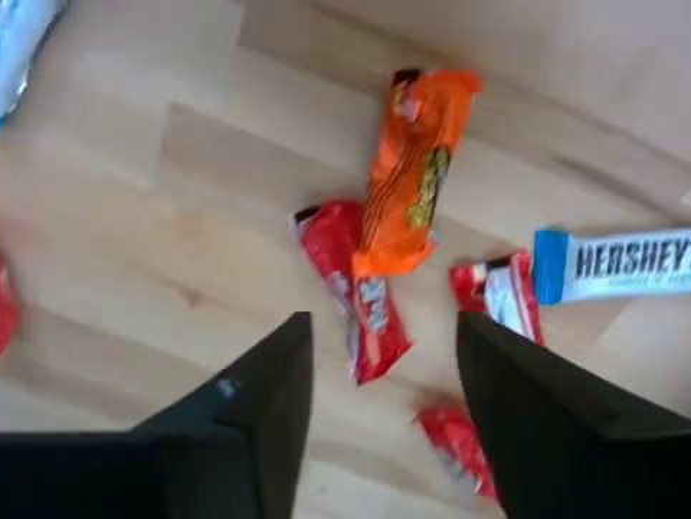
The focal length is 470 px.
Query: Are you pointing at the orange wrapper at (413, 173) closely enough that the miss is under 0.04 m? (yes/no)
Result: Yes
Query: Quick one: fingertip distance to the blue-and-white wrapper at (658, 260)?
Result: approx 0.143 m
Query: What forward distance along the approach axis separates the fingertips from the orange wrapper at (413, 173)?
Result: Close to 0.075 m.
